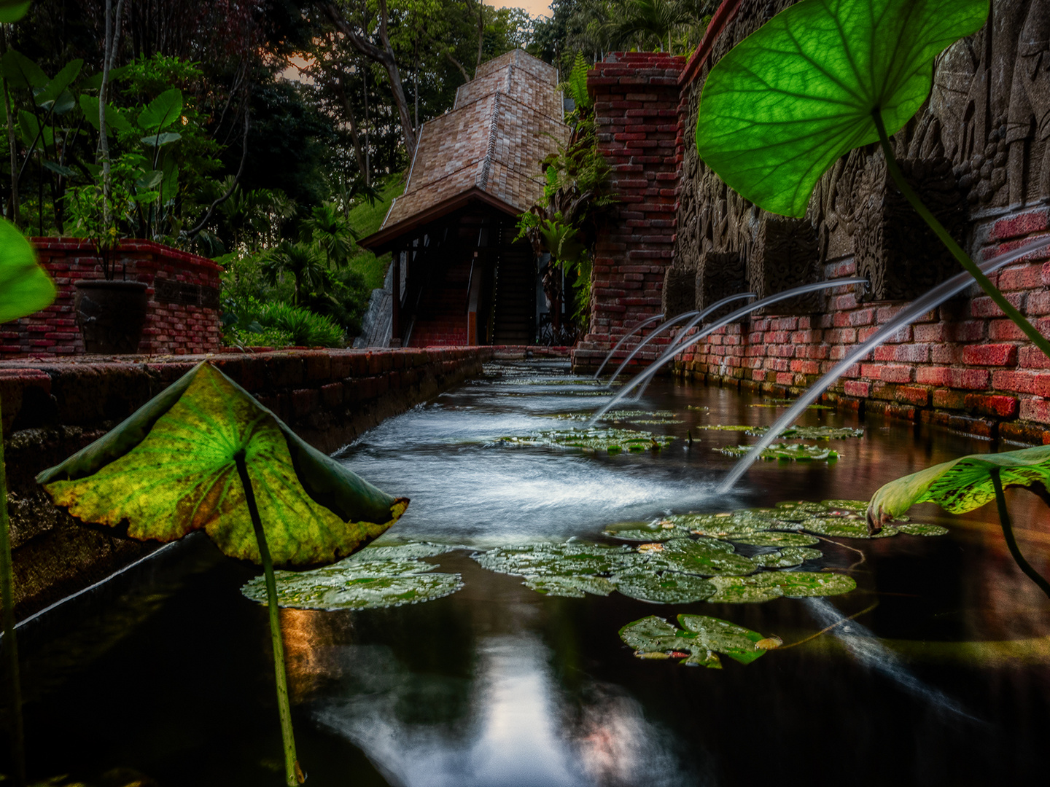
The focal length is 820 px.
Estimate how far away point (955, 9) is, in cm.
78.1
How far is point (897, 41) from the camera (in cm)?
80.5
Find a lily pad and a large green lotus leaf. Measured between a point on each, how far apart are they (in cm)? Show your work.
Lily pad: at (1034, 471), depth ≈ 67.6 cm
Large green lotus leaf: at (205, 479), depth ≈ 72.6 cm
Difference in the image plane ≈ 70.6 cm
Depth difference = 72.6 − 67.6 = 5.0 cm
Distance = √(difference in the image plane² + depth difference²) = √(70.6² + 5.0²) = 70.8 cm
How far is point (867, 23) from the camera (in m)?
0.808
